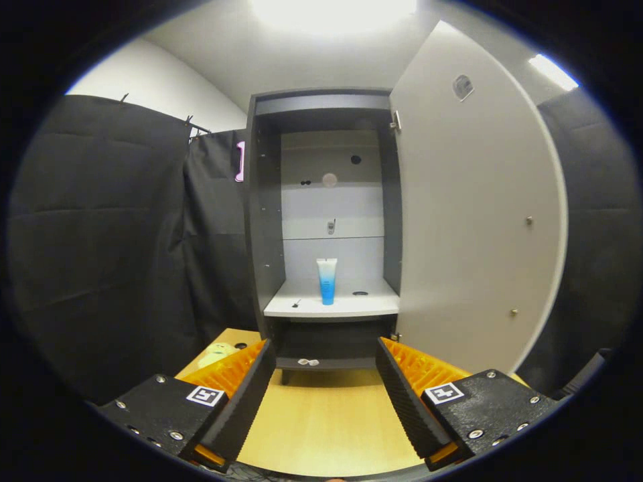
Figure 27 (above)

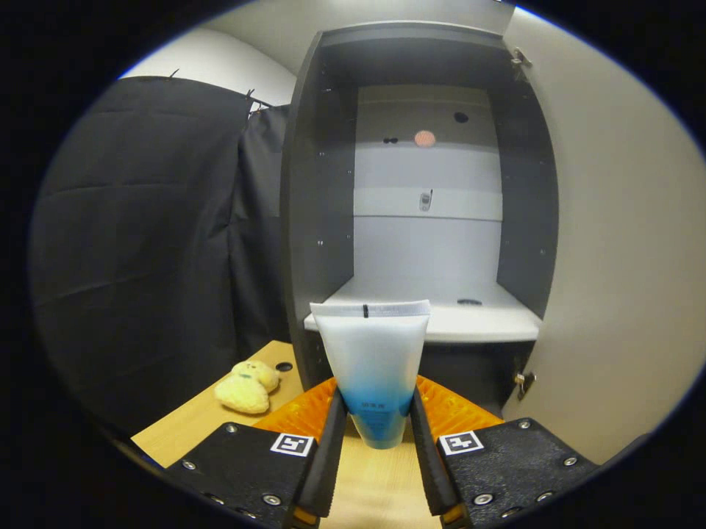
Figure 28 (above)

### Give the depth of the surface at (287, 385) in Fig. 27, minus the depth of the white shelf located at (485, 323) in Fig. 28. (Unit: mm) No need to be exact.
253

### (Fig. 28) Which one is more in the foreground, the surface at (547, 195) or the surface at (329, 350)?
surface at (329, 350)

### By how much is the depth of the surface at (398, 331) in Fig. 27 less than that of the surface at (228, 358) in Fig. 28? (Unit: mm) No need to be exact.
413

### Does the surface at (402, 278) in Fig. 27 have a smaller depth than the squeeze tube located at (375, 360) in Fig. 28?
no

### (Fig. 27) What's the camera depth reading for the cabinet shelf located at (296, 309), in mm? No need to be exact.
490

